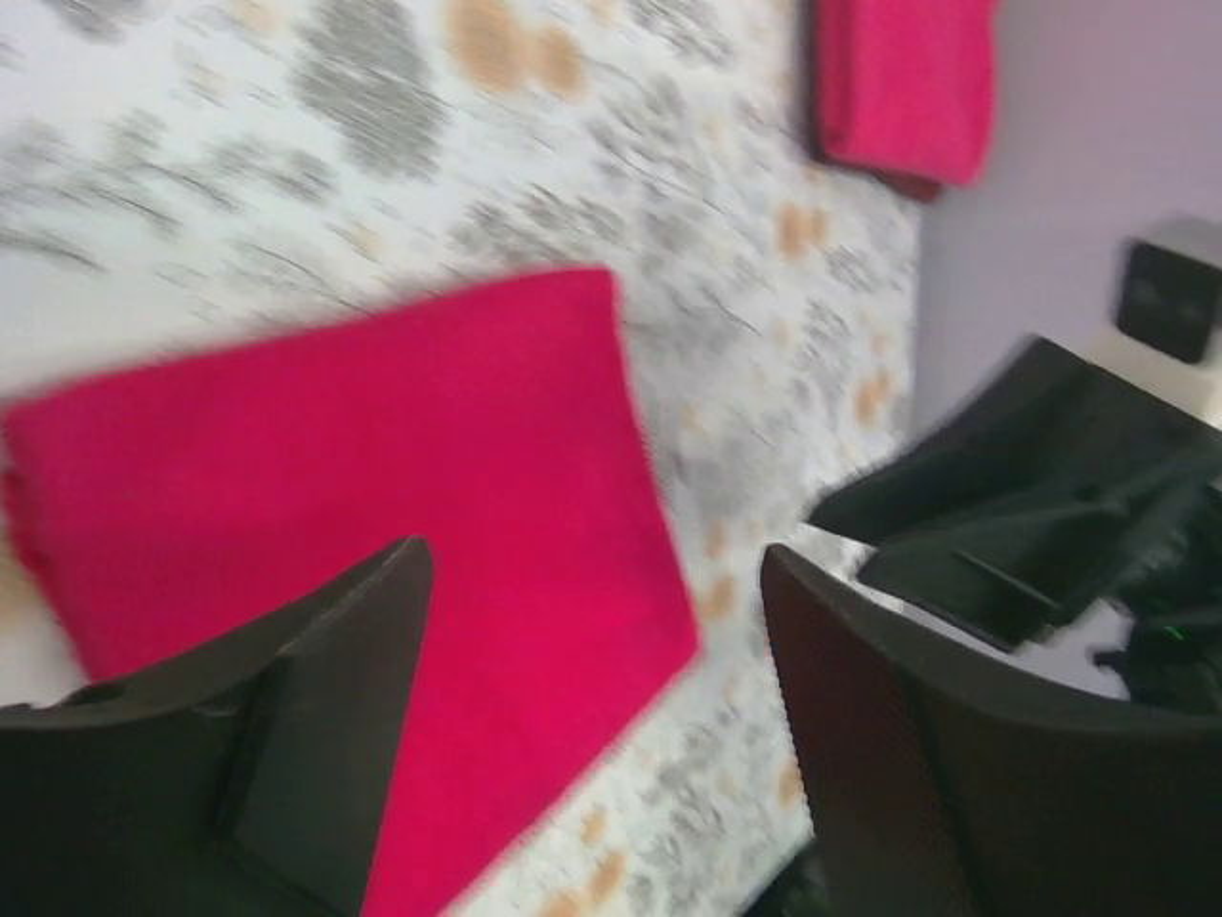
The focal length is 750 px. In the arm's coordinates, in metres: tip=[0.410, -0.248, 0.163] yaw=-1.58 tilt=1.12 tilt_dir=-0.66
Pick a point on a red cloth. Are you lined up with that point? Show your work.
Red cloth: at (188, 495)
Where the gripper would land if lowered straight down: (269, 502)
Offset right in the picture ≈ -0.023 m
Offset up in the picture ≈ 0.004 m
Picture right, in the arm's axes = (cos(yaw), sin(yaw)) = (cos(-1.58), sin(-1.58)) = (-0.009, -1.000)
Picture up, in the arm's axes = (-sin(yaw), cos(yaw)) = (1.000, -0.009)
Move = offset right · picture right + offset up · picture up = -0.023 · (-0.009, -1.000) + 0.004 · (1.000, -0.009) = (0.004, 0.023) m
New position = tip + move = (0.410, -0.248) + (0.004, 0.023) = (0.414, -0.225) m
Distance to move = √(0.004² + 0.023²) = 0.023 m
Lined up (within 0.02 m)? 0.023 ≥ 0.02, so no
